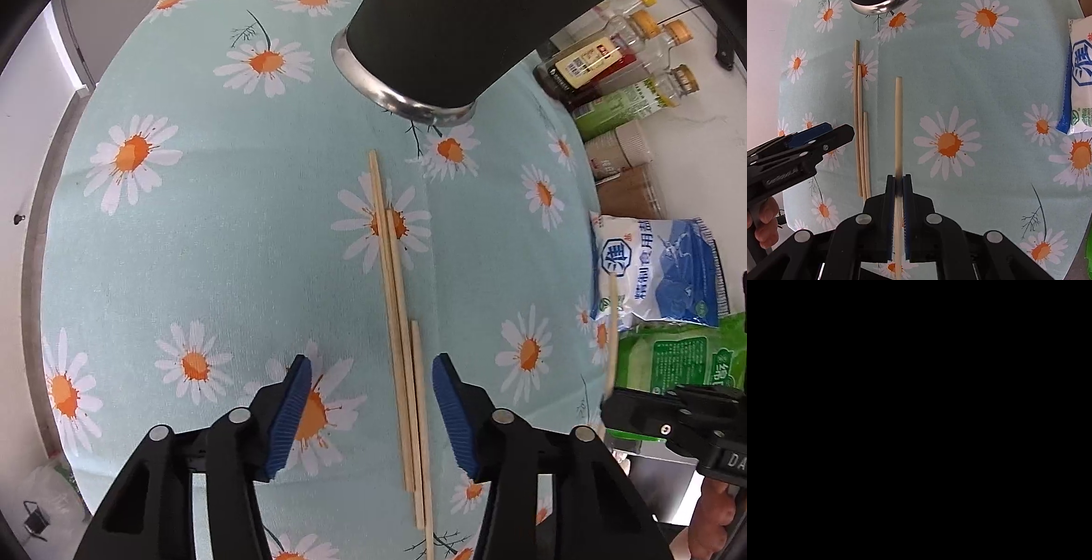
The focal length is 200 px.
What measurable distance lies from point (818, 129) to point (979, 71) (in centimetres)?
19.4

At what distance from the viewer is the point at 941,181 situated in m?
0.19

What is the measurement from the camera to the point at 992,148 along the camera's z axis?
170 mm

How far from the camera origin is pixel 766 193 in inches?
4.25

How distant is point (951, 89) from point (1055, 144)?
11.3 centimetres

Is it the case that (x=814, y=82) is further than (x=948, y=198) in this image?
Yes

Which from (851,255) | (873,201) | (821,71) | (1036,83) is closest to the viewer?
(851,255)

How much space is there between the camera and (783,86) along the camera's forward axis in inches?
11.03

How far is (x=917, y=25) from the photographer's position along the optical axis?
186mm

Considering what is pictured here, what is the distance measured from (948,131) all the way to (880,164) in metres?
0.08

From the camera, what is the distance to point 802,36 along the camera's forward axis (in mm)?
258

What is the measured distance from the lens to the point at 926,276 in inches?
7.91

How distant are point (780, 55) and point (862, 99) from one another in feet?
4.93

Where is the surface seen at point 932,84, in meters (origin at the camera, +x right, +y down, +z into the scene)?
(0.013, -0.054, 0.186)

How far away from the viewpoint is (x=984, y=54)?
0.17 meters

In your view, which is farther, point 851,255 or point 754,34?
point 754,34

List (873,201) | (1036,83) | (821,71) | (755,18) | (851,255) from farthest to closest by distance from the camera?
(755,18) > (821,71) > (1036,83) > (873,201) > (851,255)

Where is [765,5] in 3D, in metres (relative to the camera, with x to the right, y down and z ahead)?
(-1.146, -1.038, 0.862)

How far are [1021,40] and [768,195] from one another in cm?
25.3

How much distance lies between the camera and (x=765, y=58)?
101.7 cm

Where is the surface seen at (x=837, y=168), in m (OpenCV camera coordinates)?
(-0.107, 0.038, 0.238)

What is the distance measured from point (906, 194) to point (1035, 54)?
0.16 meters

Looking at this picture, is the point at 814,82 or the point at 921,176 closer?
the point at 921,176
